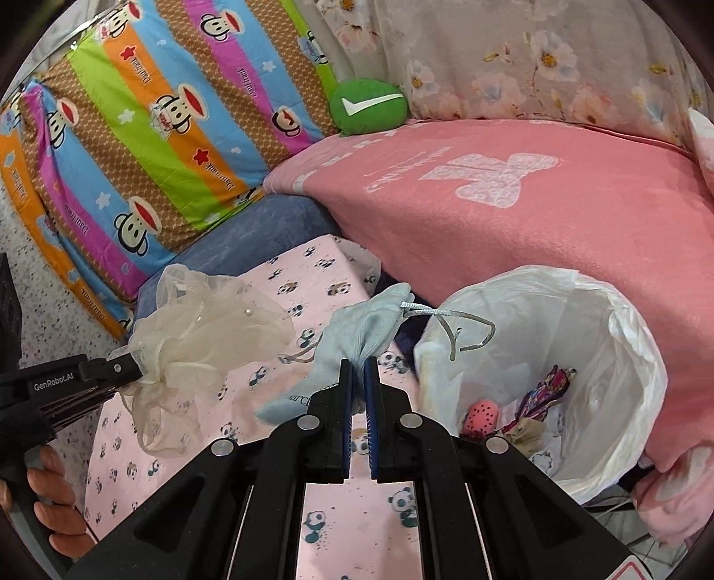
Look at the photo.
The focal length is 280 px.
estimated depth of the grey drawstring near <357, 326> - 13.5 centimetres
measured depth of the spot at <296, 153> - 108.5 centimetres
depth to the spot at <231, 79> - 73.3 centimetres
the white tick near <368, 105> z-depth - 101.5 centimetres
